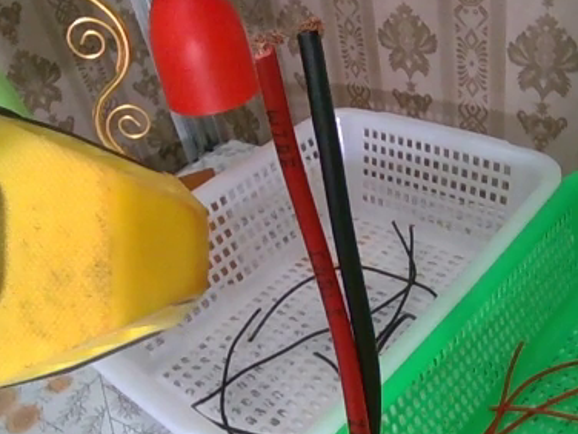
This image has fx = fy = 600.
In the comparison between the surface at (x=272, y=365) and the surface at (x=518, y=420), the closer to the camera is the surface at (x=518, y=420).
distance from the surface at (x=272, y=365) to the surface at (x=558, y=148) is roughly 32.6 centimeters
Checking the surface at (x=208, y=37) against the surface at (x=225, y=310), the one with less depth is the surface at (x=208, y=37).
